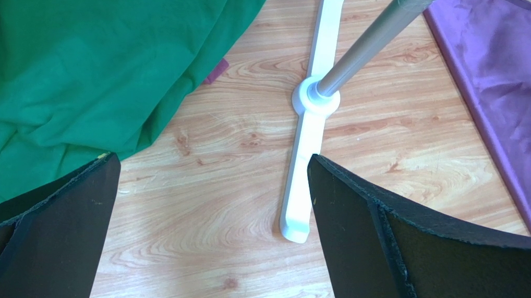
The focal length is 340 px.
How far in front of the tool tip does the green cloth at pixel (58,28) sit along the gripper's pointing direction, ignoring sideways offset, in centimetres? No need to be exact. Answer in JSON.
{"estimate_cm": 18}
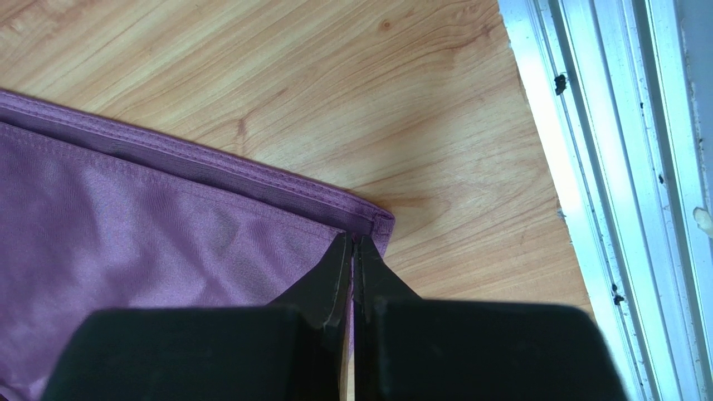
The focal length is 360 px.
How far in front of the tool tip does the purple napkin at pixel (149,221) sit along the gripper's pointing direction, ignoring sideways offset, in centimetres? No need to be exact. Answer in JSON.
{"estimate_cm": 2}
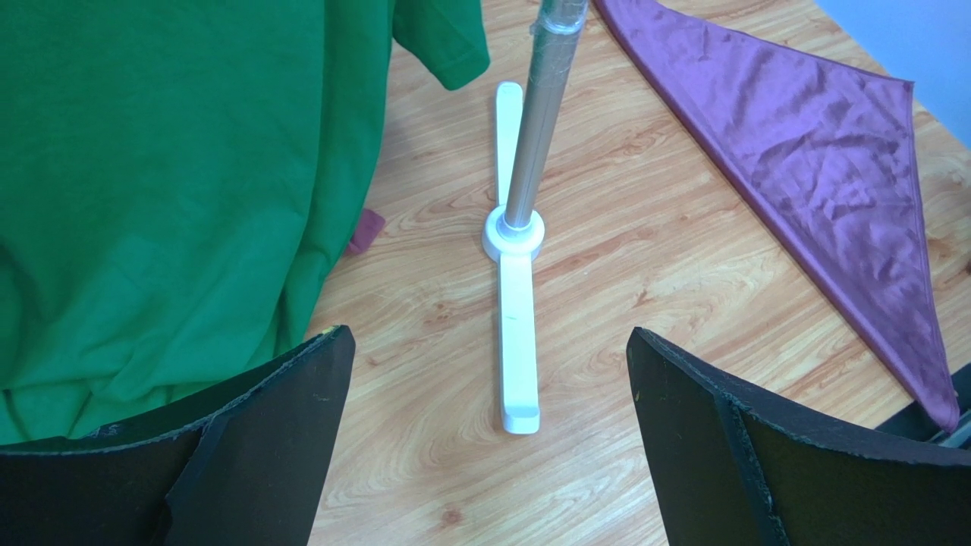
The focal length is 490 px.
How far in front of the tool tip does the green cloth at pixel (193,107) sit along the gripper's pointing direction, ignoring sideways offset, in centimetres? No need to be exact. Answer in JSON.
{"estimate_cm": 17}
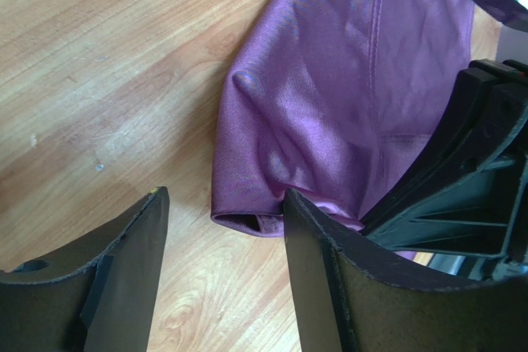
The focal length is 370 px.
How far in front of the tool tip does the purple napkin at pixel (354,55) sit along the gripper's pointing direction, ignoring sideways offset, in centimetres? No need to be exact. Answer in JSON.
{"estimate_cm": 12}
